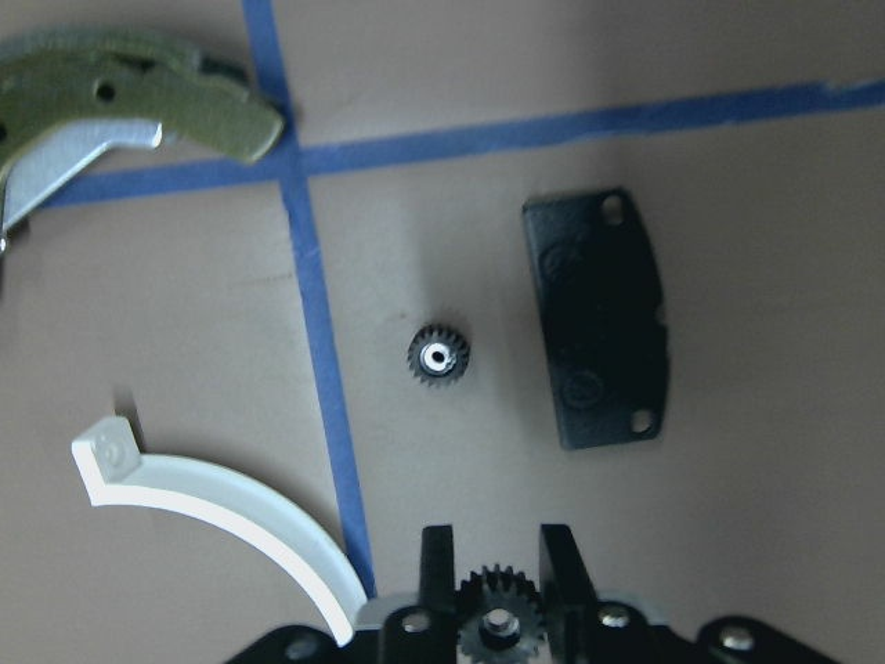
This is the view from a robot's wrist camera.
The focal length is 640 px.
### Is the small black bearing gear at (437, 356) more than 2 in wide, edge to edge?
No

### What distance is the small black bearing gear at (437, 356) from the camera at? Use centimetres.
22.8 cm

